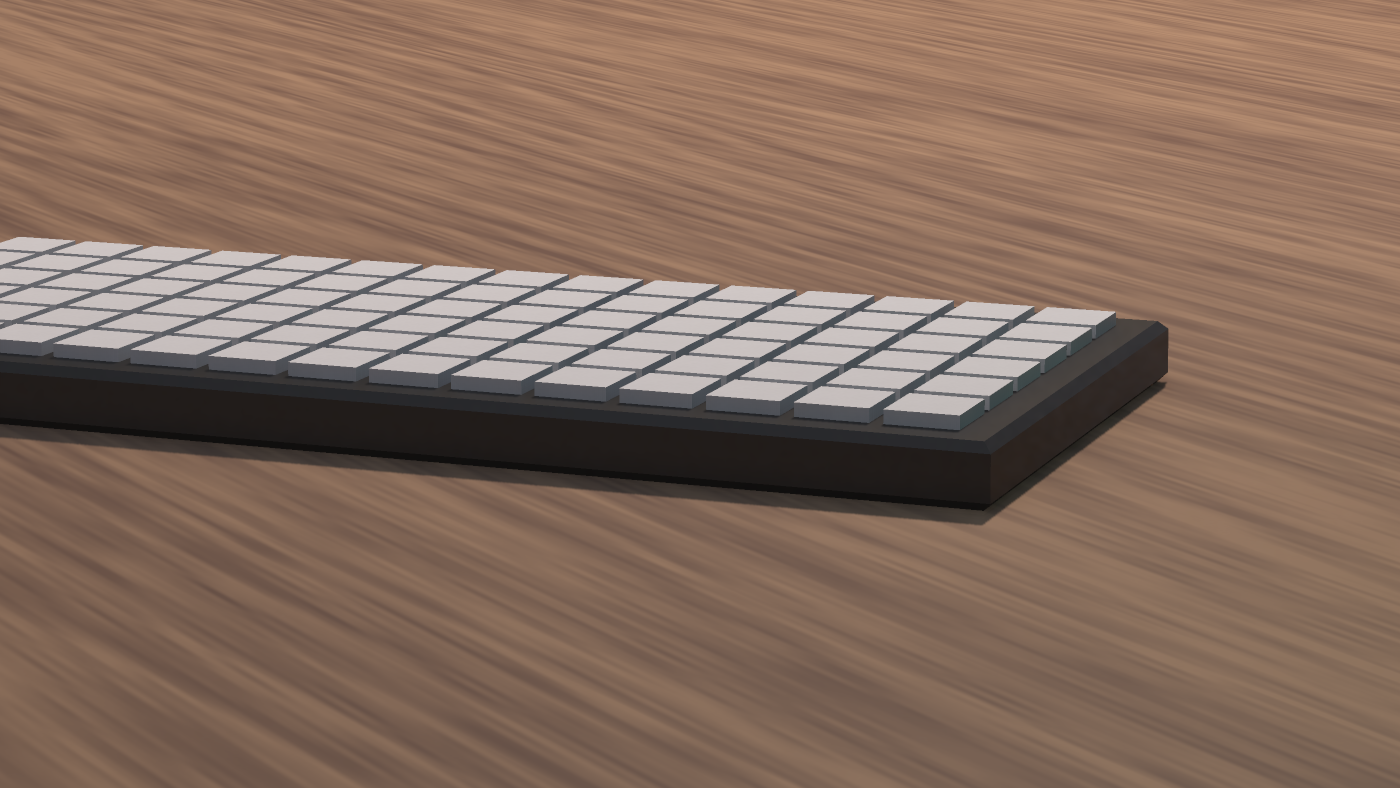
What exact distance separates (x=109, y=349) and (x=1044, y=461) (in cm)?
20.4

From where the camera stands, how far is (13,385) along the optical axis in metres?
0.859

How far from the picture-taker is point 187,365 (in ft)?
2.797

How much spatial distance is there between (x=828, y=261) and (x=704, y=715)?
404 millimetres

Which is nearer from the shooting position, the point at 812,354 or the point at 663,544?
the point at 663,544

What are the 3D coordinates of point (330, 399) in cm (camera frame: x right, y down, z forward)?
(-7.7, 0.1, 83.0)

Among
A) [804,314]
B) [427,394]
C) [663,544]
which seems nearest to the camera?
[663,544]

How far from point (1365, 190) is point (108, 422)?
43.7cm

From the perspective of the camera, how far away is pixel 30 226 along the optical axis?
1.104 meters

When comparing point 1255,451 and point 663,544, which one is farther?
point 1255,451

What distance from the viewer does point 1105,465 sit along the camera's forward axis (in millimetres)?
819

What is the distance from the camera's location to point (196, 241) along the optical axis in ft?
3.543

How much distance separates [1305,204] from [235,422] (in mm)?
395

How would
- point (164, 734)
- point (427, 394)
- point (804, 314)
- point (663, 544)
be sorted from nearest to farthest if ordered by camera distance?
point (164, 734) < point (663, 544) < point (427, 394) < point (804, 314)

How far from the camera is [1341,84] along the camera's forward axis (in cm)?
135.7

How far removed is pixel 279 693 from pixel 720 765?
8.4 centimetres

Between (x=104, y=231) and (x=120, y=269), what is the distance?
151 mm

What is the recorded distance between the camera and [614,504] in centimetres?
79.0

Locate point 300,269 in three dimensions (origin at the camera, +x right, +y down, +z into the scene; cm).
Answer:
(-9.5, -2.9, 94.6)

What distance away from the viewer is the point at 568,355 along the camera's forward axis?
2.781 ft

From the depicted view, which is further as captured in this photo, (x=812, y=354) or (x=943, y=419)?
(x=812, y=354)

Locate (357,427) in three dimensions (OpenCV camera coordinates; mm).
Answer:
(-71, 7, 829)

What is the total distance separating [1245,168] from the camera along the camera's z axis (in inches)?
46.69
